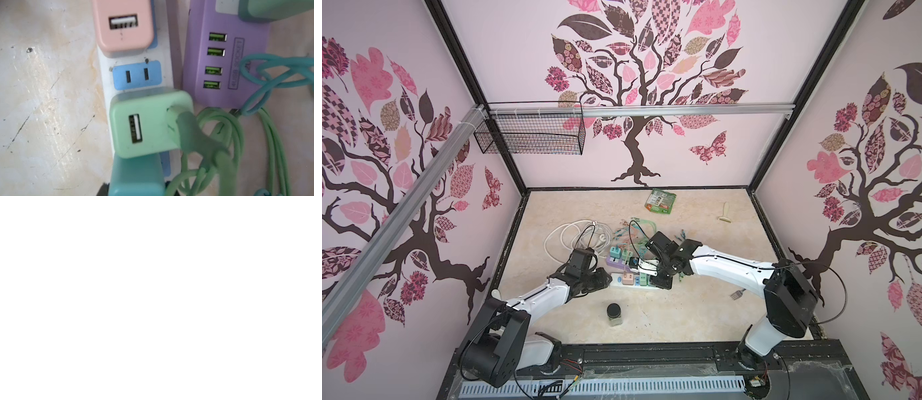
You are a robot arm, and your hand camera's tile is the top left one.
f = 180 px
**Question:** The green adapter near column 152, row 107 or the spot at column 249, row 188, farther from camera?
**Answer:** the spot at column 249, row 188

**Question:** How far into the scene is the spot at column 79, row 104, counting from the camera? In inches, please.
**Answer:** 6 inches

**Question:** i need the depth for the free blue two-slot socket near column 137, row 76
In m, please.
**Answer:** 0.12 metres

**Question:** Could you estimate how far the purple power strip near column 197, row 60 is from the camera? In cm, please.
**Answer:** 13 centimetres

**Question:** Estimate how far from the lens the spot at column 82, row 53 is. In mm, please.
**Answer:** 144 millimetres

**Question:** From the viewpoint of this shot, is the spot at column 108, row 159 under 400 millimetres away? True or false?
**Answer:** true

